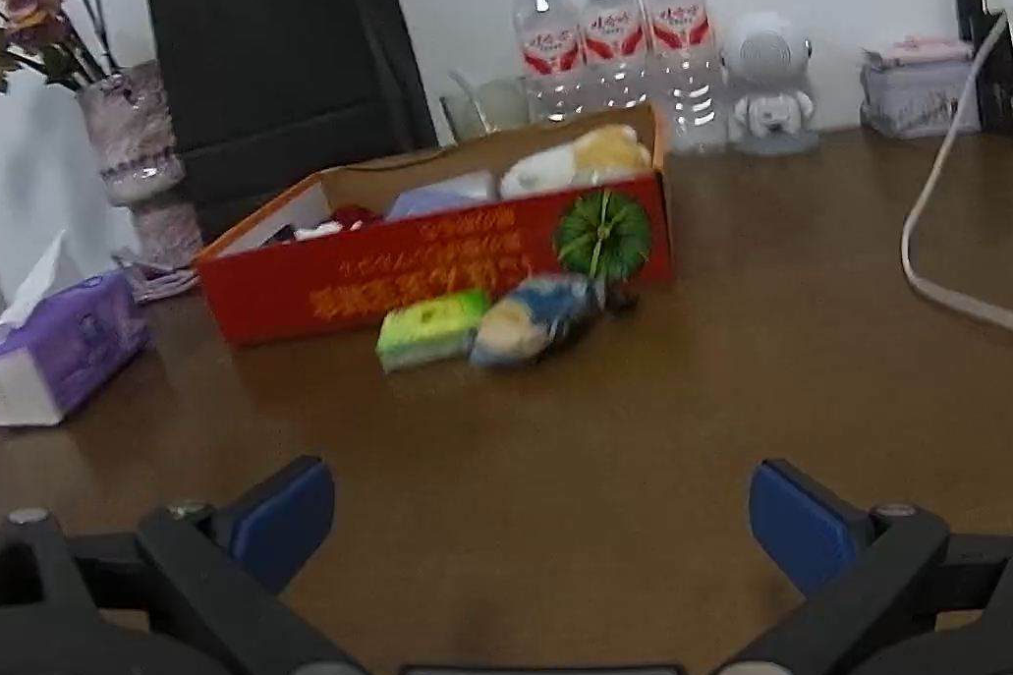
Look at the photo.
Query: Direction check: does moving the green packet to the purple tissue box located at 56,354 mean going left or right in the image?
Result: left
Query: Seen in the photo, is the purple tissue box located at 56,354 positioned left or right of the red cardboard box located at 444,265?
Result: left
